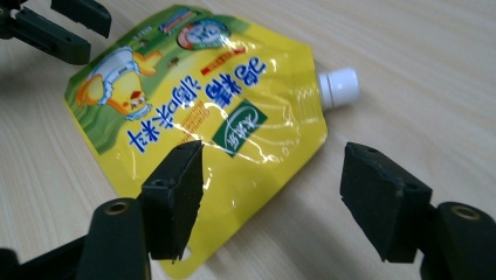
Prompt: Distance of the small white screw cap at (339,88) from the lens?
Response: Approximately 15.0 cm

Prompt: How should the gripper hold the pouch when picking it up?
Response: Gently, without squeezing it hard.

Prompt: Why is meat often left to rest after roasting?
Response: So it keeps more of its juices.

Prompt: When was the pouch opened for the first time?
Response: I can't tell from the photo whether or when it was ever opened.

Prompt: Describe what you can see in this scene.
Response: A yellow and green plastic pouch with a white cap lies on a light wood-look surface. It has blue Chinese lettering and a cartoon chicken printed on it. Black gripper fingers reach in from the edges of the picture.

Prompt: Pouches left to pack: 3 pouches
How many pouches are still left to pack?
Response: 3 pouches

